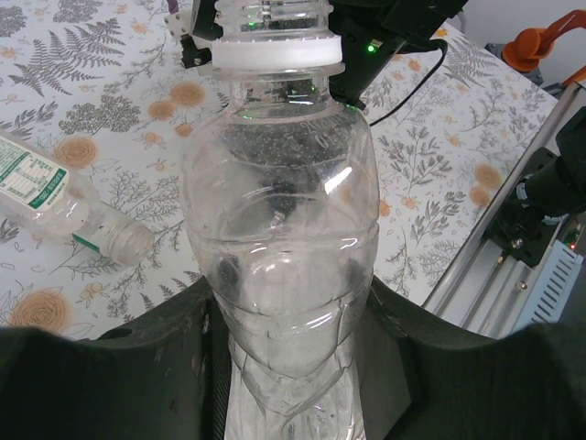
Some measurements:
Looking at this photo, is the white-and-green labelled bottle at column 55, row 197 or the floral table at column 439, row 192 farther from where the picture was taken? Answer: the floral table
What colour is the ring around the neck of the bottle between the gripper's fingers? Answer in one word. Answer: White
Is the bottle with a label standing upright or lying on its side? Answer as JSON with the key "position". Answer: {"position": "lying on its side"}
As seen in the photo, which lies farther from the camera: the spot at pixel column 38, row 250 or the spot at pixel column 189, row 293? Answer: the spot at pixel column 38, row 250
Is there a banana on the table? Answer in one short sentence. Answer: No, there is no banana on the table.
